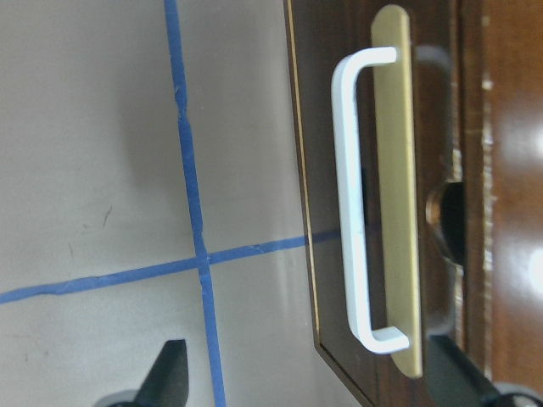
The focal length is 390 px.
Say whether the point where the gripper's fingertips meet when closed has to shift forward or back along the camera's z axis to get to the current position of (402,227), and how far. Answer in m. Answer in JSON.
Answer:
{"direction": "forward", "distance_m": 0.055}

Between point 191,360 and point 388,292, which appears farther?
point 191,360

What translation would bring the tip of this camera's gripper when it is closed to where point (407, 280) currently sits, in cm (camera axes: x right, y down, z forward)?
(6.1, -1.6, 5.7)

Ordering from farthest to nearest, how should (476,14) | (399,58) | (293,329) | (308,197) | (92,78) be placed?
1. (293,329)
2. (308,197)
3. (92,78)
4. (399,58)
5. (476,14)

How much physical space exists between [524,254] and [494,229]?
23 millimetres

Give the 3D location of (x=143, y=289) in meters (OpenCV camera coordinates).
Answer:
(-0.112, 0.073, 0.338)

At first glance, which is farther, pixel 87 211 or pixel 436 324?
pixel 87 211

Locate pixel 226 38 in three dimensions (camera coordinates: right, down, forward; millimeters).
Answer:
(-39, -139, 328)

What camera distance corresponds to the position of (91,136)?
306 millimetres

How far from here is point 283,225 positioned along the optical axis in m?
0.37

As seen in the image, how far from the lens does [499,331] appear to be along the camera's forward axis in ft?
0.58

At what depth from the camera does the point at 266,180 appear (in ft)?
1.18

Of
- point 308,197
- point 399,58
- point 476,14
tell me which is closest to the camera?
point 476,14

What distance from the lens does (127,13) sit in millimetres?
301

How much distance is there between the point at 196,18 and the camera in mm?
318

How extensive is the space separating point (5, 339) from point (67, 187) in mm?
130

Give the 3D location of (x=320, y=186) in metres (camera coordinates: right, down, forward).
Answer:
(0.039, -0.015, 0.328)

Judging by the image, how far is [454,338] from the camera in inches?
7.70

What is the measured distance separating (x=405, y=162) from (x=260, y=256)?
19.5 cm

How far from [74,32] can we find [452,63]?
265mm

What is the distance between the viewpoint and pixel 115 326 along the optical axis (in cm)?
33.5

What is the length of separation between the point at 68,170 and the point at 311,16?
219 millimetres

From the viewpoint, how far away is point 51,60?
11.41 inches

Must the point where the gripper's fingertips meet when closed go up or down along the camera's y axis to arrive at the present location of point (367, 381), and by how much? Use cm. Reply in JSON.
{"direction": "down", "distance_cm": 7.9}

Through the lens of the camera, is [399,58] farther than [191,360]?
No

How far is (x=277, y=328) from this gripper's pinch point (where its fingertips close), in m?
0.23
